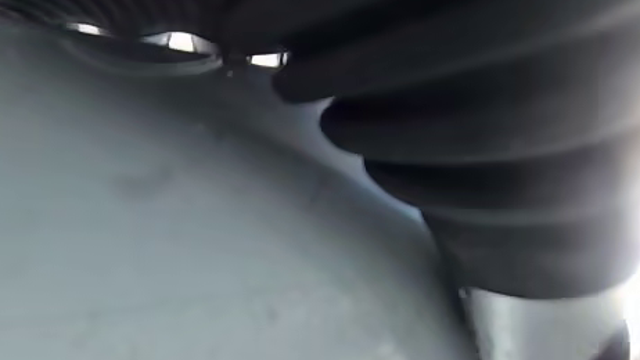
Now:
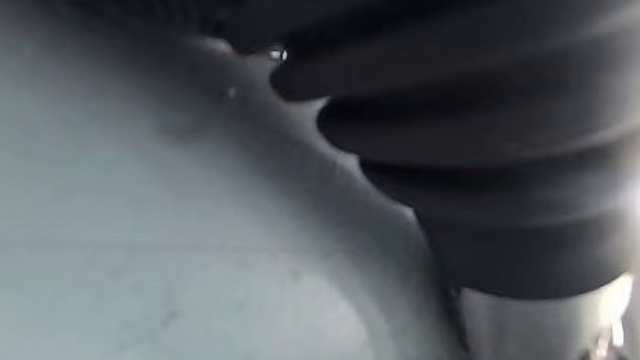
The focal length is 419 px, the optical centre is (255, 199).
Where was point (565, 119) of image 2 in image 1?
on the gripper
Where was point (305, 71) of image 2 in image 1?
on the gripper
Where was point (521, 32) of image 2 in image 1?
on the gripper
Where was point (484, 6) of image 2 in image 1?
on the gripper
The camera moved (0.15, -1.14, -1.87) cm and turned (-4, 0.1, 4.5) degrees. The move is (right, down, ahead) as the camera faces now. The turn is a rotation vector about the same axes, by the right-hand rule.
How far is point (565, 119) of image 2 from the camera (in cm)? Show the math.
In image 1: it moves with the camera, so can't triangulate
Depth by eye: about 5.3 cm
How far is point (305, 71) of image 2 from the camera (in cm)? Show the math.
In image 1: it moves with the camera, so can't triangulate
Depth by eye: about 6.3 cm
